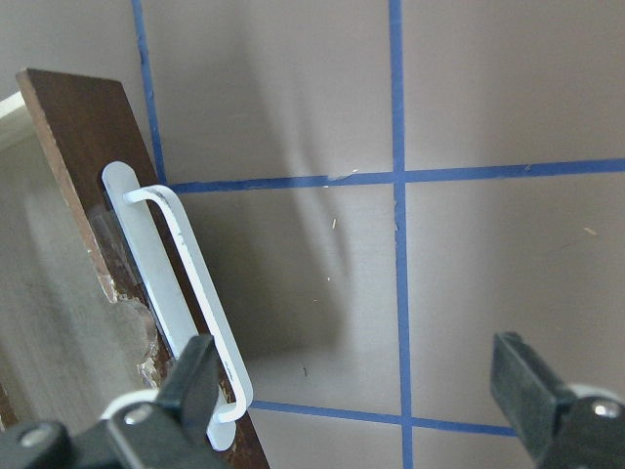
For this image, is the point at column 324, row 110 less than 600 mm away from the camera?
yep

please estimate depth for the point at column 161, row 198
277 mm

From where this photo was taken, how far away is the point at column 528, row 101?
343 mm

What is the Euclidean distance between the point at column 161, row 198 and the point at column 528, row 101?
273 mm

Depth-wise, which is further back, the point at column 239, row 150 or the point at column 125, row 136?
the point at column 239, row 150

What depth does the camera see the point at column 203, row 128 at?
431 mm

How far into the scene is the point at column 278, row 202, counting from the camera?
426 mm

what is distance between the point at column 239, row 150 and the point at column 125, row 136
129 mm

